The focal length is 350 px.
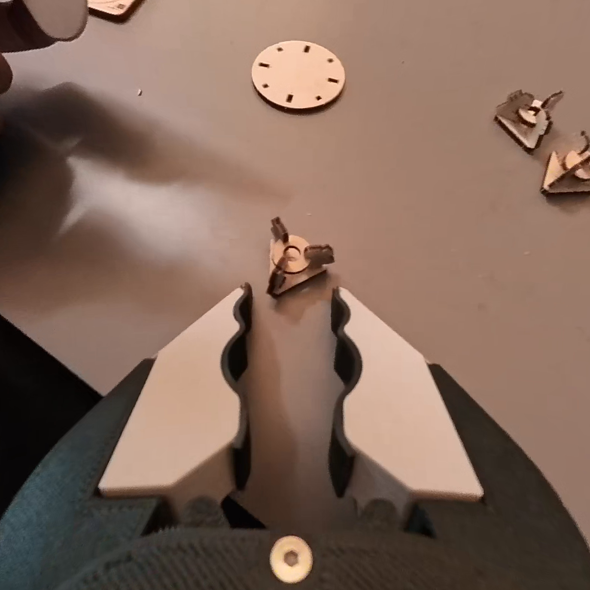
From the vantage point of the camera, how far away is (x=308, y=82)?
20.7 centimetres

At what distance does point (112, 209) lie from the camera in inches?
6.76

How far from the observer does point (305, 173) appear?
0.185 metres

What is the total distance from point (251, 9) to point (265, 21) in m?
0.014

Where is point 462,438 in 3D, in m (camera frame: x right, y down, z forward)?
(0.035, 0.030, 0.070)

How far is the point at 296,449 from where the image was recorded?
0.434ft

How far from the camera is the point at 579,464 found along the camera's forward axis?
0.440 ft

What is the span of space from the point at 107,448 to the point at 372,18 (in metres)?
0.279

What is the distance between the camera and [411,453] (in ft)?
0.219

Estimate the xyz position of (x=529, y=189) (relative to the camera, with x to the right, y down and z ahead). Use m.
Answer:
(0.123, -0.054, 0.188)

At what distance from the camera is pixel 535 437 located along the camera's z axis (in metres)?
0.138

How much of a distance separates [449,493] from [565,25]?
1.023ft

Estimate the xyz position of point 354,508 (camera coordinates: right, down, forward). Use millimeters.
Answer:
(22, 82, 125)

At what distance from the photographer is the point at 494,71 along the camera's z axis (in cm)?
22.1

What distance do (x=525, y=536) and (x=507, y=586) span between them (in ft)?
0.041

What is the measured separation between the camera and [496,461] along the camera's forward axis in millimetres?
66
